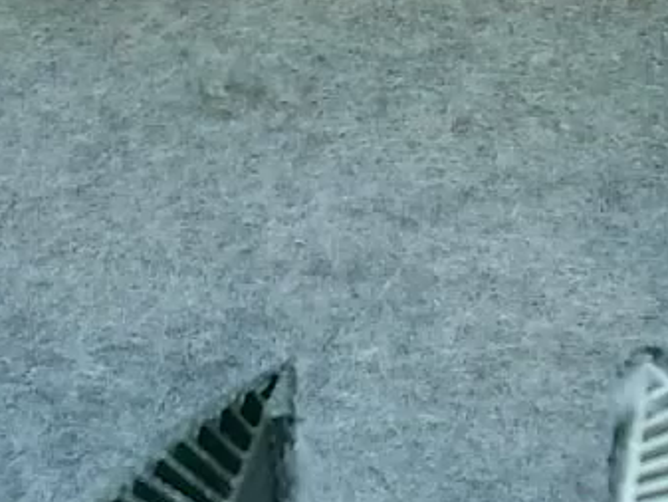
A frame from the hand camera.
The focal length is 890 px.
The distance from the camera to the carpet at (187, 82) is 28.6 cm.
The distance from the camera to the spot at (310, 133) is 27.1 cm.
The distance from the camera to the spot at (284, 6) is 30.1 cm.
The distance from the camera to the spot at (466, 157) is 26.3 cm.
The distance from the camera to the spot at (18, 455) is 22.2 cm.
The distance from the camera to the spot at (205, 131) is 27.4 cm.
